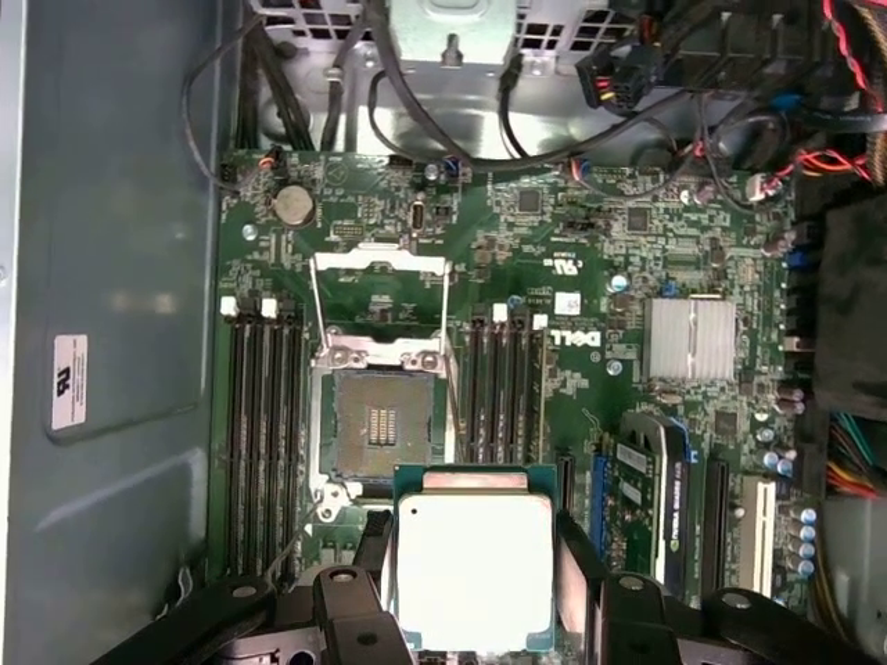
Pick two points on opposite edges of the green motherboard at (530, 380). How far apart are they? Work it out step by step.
Physical size ≈ 29.7 cm
Endpoints: (215, 365), (776, 392)
Apparent size = sqrt((776 - 215)^2 + (392 - 365)^2) = 562 px
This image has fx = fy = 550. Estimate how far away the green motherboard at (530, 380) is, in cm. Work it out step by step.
Distance = focal length * physical size / apparent size = 550 * 29.7 / 562 = 29.1 cm
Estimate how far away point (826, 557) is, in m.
0.289
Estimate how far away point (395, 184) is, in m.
0.289
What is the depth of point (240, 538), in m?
0.288
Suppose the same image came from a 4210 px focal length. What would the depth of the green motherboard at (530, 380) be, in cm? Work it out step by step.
Distance = focal length * physical size / apparent size = 4210 * 29.7 / 562 = 222.5 cm
